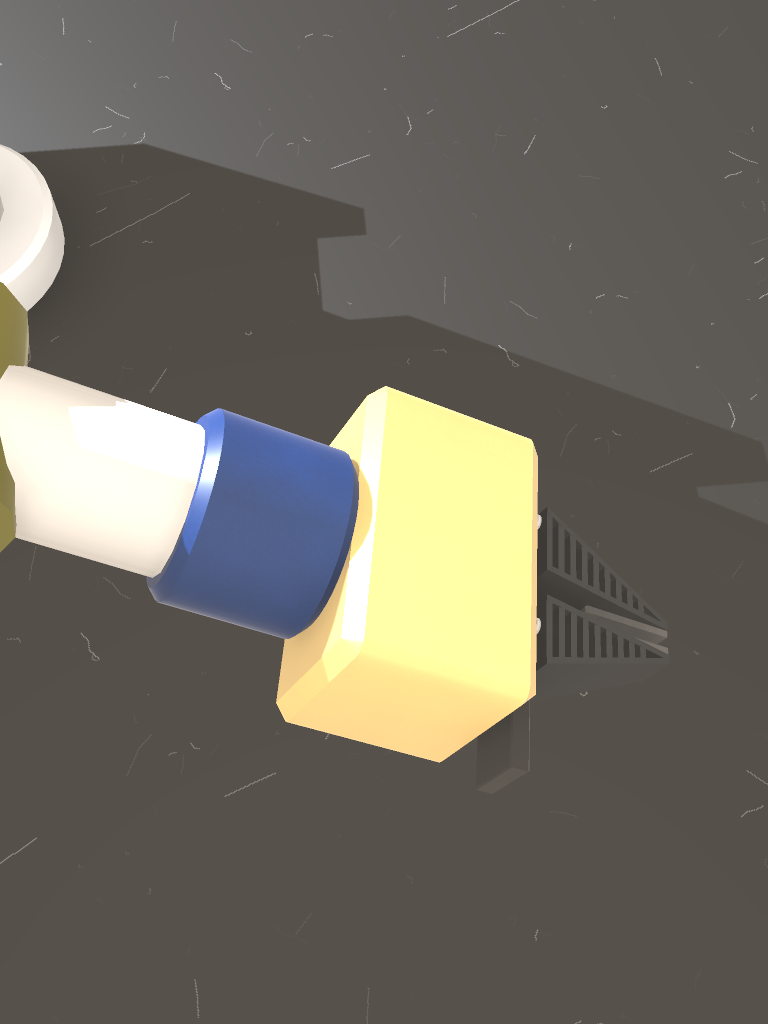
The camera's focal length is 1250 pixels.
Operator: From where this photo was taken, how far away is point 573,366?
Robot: 26.1 inches
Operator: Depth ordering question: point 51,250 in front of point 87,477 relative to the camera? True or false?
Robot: false
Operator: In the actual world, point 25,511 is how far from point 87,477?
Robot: 0.7 inches
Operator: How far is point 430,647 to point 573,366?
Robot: 14.8 inches
